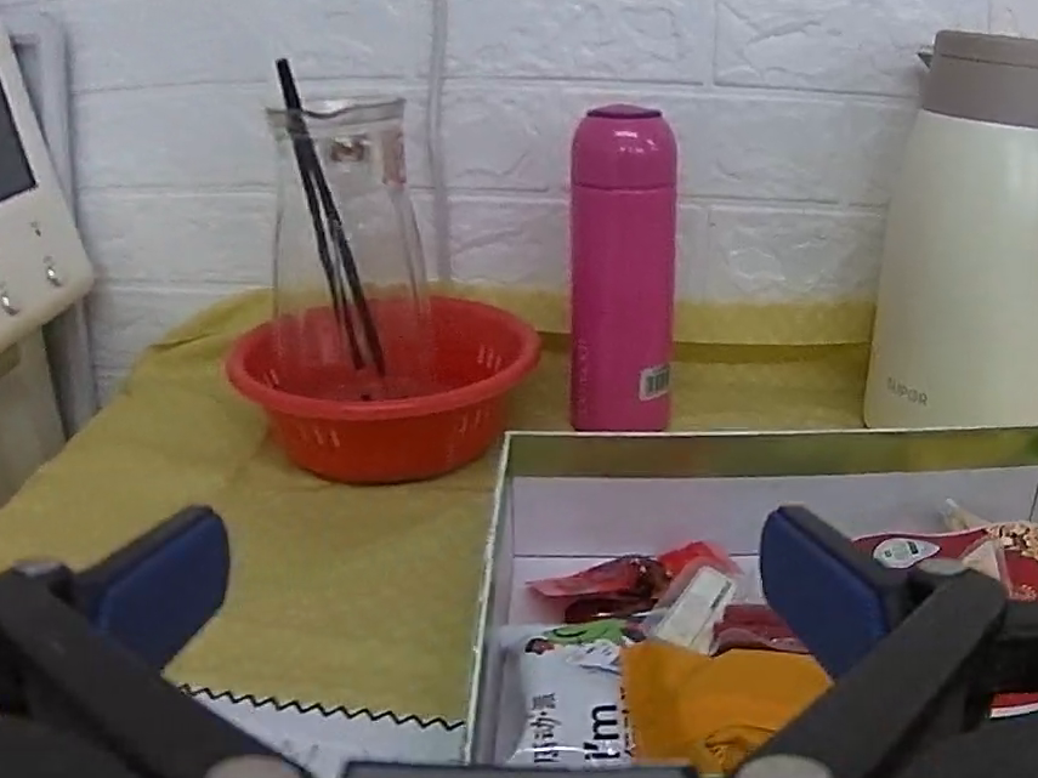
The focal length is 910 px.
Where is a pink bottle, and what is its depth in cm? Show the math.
Pixel: (624, 268)
Opposite edges: (569, 268), (675, 268)
Apparent span = 675 - 569 = 106 px
Actual span: about 6.3 cm
Distance from the camera = focal length * actual span / apparent span = 910 * 6.3 / 106 = 54.1 cm
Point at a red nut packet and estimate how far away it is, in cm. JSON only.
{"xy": [1037, 547], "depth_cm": 32.8}
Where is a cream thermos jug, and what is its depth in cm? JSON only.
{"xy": [976, 256], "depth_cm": 47.2}
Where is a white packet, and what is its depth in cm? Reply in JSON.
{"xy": [569, 705], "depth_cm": 28.2}
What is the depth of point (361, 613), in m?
0.389
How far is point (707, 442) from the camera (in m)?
0.408
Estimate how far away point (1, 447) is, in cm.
60.4
